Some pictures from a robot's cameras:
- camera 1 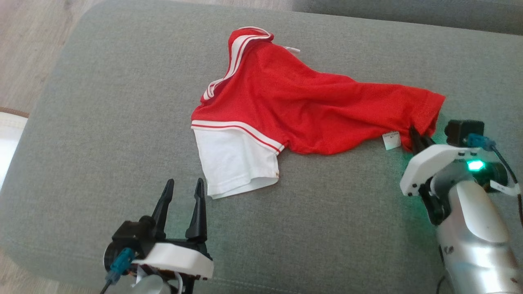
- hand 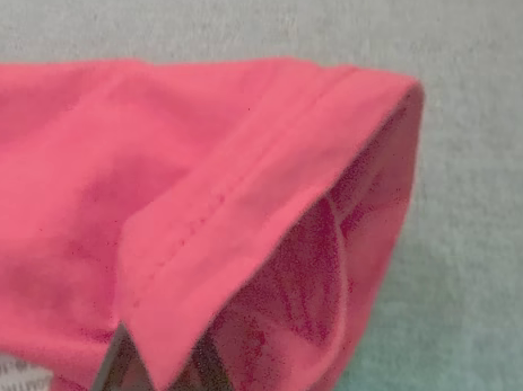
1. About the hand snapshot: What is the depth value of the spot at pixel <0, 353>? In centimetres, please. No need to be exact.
Approximately 10 centimetres.
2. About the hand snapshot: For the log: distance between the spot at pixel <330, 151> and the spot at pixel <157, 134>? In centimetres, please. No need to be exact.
Roughly 4 centimetres in a straight line.
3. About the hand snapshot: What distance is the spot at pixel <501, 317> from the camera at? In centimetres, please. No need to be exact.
Estimated at 13 centimetres.
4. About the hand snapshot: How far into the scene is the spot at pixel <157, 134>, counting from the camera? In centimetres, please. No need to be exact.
Approximately 12 centimetres.
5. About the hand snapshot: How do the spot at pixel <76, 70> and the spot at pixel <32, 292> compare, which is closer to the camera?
The spot at pixel <32, 292> is the nearer one.
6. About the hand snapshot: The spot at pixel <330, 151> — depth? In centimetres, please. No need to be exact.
It's roughly 10 centimetres from the lens.
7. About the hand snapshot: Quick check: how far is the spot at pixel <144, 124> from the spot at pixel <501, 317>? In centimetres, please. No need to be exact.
Close to 9 centimetres.
